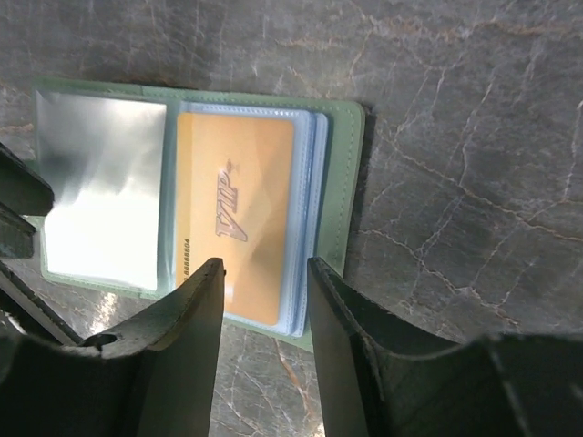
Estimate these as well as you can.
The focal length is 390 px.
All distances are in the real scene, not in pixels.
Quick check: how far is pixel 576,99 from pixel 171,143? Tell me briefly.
About 0.146 m.
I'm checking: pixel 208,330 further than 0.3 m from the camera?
No
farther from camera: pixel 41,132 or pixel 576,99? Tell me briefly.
Pixel 41,132, by depth.
